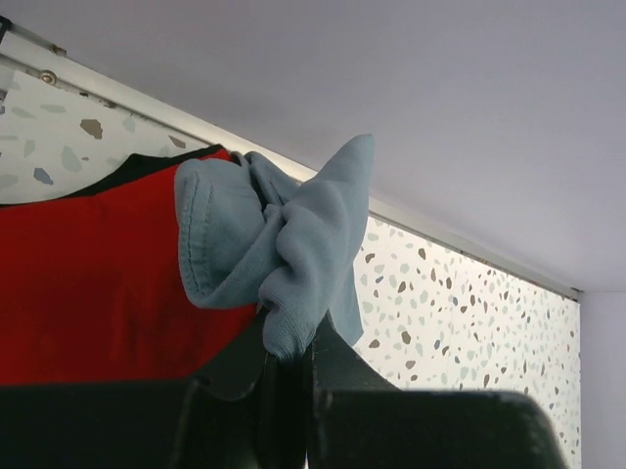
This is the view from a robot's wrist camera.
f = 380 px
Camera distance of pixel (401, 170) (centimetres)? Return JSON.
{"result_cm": 44.4}
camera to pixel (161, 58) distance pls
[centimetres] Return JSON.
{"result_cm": 31.2}
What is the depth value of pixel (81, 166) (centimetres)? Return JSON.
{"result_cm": 32.1}
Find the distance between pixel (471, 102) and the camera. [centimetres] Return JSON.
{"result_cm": 30.2}
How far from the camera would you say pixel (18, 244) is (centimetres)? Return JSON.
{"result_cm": 27.9}
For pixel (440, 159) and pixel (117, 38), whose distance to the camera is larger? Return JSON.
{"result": "pixel (440, 159)"}
